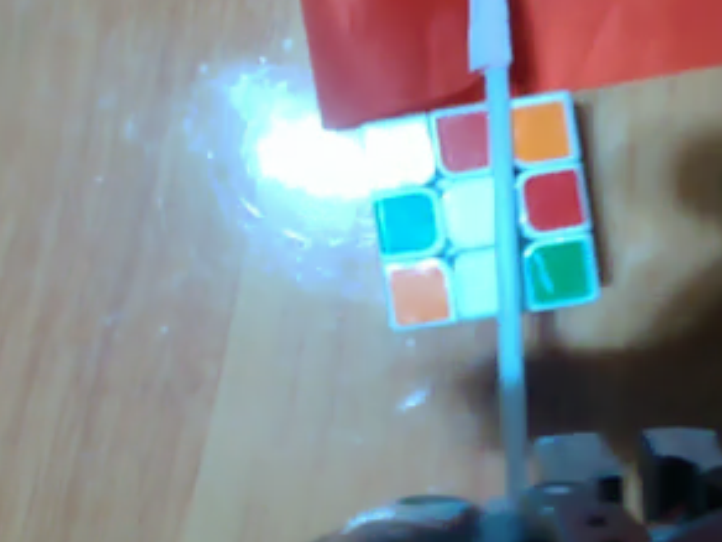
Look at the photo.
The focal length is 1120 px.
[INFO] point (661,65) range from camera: 33.0 cm
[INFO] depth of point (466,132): 28.3 cm
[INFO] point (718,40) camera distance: 32.8 cm
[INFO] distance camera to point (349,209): 34.5 cm
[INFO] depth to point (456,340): 34.5 cm
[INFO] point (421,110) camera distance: 33.4 cm
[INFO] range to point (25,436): 36.3 cm
